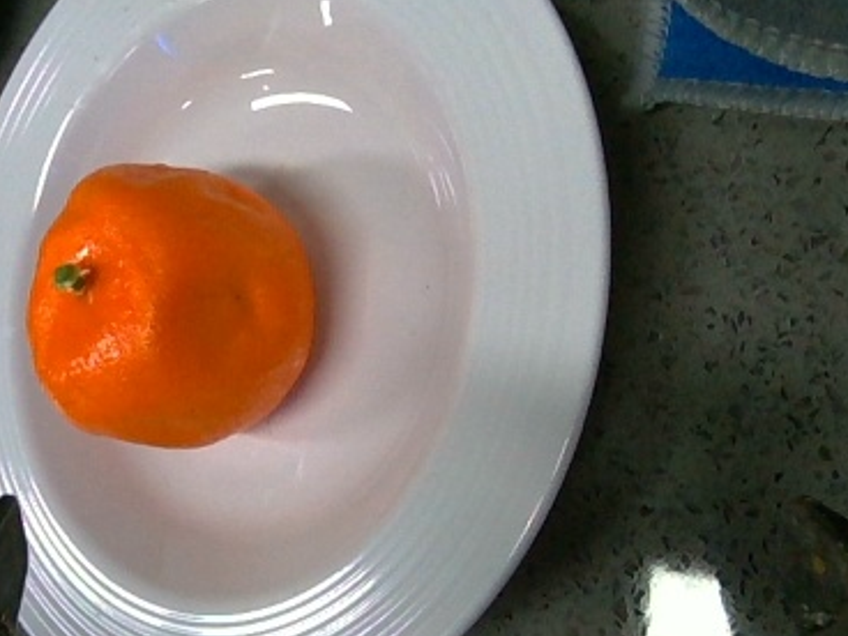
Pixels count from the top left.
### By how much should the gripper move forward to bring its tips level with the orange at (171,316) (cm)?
9.8 centimetres

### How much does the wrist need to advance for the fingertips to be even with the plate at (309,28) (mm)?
166 millimetres

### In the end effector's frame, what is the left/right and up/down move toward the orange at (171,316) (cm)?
left 3.8 centimetres and down 3.2 centimetres

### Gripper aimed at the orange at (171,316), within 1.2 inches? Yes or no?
no

